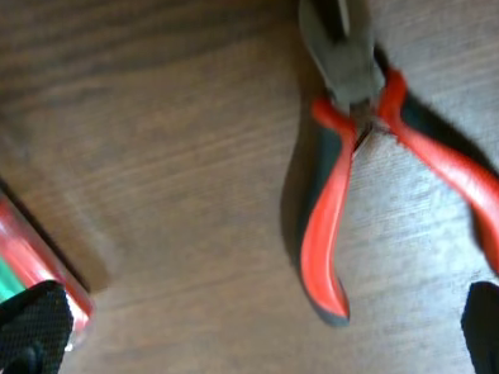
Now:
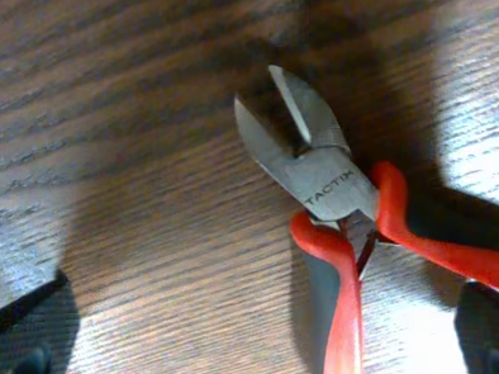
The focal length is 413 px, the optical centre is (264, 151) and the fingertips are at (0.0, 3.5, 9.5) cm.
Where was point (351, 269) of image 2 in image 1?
[351, 145]
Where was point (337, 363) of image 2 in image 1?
[318, 223]
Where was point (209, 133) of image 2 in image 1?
[253, 31]
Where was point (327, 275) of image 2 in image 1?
[332, 144]
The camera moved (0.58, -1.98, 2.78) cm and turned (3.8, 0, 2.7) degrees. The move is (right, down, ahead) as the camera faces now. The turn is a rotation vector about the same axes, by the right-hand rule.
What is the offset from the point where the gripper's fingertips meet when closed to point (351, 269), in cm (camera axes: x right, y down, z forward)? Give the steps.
In image 1: (351, 145)
Lens distortion: small
With the camera's turn undone = (351, 145) rotated by (-3.8, 0, -2.7) degrees = (351, 168)
Parallax in y = 168 - 269 = -101 px
Pixels from centre = 168 - 151 = 17 px
Depth = (focal length × move down - pixels from centre × move ahead) / parallax = (413 × (-1.98) - 17 × 2.78) / (-101) = (-817.74 - 47.26) / (-101) = -865 / (-101) = 8.6 cm
Right of the camera = (x - centre x) × depth / focal length = (351 - 264) × 8.6 / 413 = 1.8 cm
Down from the camera = (y - centre y) × depth / focal length = (269 - 151) × 8.6 / 413 = 2.5 cm
Offset = (right, down, depth) - fingertips = (1.8, 2.5, 8.6) - (0.0, 3.5, 9.5) = (1.8, -1.0, -0.9) cm
If I closed now, would that point be between the fingertips? maybe
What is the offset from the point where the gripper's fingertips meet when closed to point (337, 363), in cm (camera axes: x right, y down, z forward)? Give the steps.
In image 1: (318, 223)
Lens distortion: small
With the camera's turn undone = (318, 223) rotated by (-3.8, 0, -2.7) degrees = (323, 249)
Parallax in y = 249 - 363 = -114 px
Pixels from centre = 249 - 151 = 98 px
Depth = (focal length × move down - pixels from centre × move ahead) / parallax = (413 × (-1.98) - 98 × 2.78) / (-114) = (-817.74 - 272.44) / (-114) = -1090.18 / (-114) = 9.6 cm
Right of the camera = (x - centre x) × depth / focal length = (337 - 264) × 9.6 / 413 = 1.7 cm
Down from the camera = (y - centre y) × depth / focal length = (363 - 151) × 9.6 / 413 = 4.9 cm
Offset = (right, down, depth) - fingertips = (1.7, 4.9, 9.6) - (0.0, 3.5, 9.5) = (1.7, 1.4, 0.1) cm
If I closed now, would that point be between the fingertips? maybe
